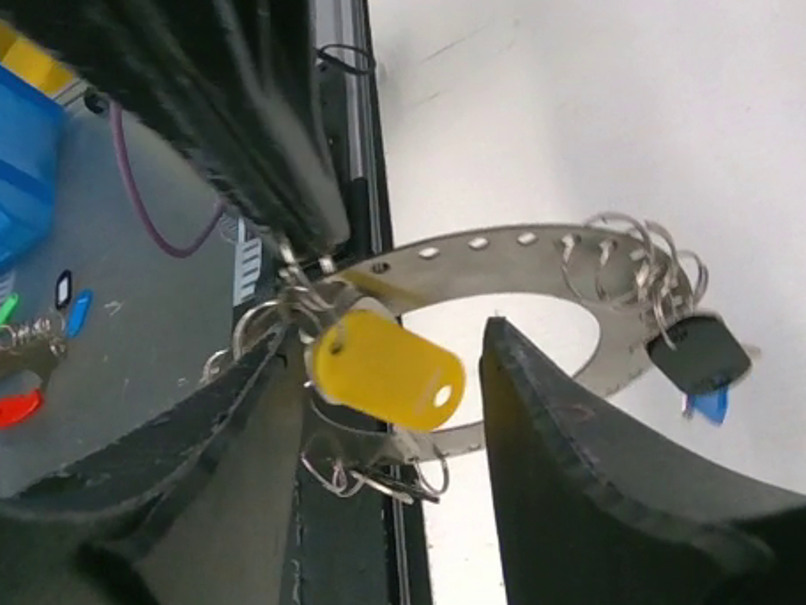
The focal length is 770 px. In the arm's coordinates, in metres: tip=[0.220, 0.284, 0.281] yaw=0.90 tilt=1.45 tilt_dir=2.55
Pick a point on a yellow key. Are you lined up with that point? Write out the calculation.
Yellow key: pixel (384, 372)
Where the gripper would land if lowered straight down: (727, 543)
Error right in the picture: about -0.019 m
Error up in the picture: about 0.005 m
Picture right, in the arm's axes = (cos(yaw), sin(yaw)) = (cos(0.90), sin(0.90)) = (0.622, 0.783)
Picture up, in the arm's axes = (-sin(yaw), cos(yaw)) = (-0.783, 0.622)
Move = error right * picture right + error up * picture up = -0.019 * (0.622, 0.783) + 0.005 * (-0.783, 0.622) = (-0.016, -0.012) m
Target = tip + move = (0.220, 0.284) + (-0.016, -0.012) = (0.204, 0.272) m
Distance to move = sqrt((-0.016)^2 + (-0.012)^2) = 0.02000 m
Lined up (within 0.02 m)? 0.02000 >= 0.02, so no
